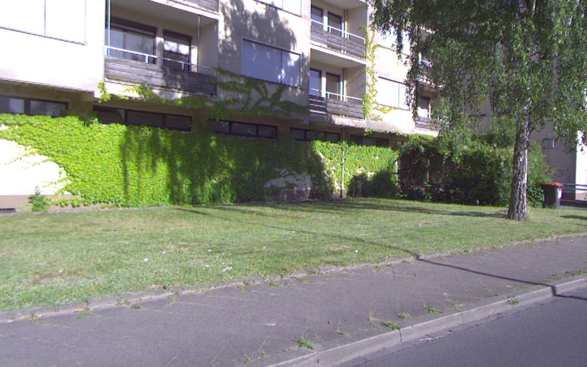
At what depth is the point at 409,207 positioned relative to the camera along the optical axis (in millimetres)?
15171

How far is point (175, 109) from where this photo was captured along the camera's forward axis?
1574cm

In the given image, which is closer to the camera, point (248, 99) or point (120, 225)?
point (120, 225)

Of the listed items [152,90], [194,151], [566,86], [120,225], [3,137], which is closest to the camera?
[120,225]

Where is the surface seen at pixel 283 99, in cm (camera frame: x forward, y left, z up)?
(1760, 41, 319)

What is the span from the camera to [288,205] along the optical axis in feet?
49.5

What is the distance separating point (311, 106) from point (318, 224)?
9.30 meters

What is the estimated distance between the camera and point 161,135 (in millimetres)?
15301

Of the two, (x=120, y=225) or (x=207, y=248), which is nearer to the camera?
(x=207, y=248)

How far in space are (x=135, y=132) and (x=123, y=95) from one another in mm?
1771

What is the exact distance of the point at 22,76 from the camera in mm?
11273

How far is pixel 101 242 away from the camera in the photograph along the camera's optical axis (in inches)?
295

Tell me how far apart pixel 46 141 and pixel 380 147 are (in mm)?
16533

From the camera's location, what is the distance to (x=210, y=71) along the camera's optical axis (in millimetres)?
15280

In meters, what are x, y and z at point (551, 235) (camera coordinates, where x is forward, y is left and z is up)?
(10.18, -5.88, -1.14)

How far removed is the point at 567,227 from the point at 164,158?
12.2 meters

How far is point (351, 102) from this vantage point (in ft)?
68.3

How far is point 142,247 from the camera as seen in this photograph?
23.1 ft

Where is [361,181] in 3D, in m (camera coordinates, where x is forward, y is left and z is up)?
(23.46, -3.58, 0.10)

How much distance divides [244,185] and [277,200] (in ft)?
4.84

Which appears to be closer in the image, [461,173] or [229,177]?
[229,177]

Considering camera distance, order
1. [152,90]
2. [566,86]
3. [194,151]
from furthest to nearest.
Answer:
1. [194,151]
2. [152,90]
3. [566,86]

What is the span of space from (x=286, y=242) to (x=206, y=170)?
9.48 meters
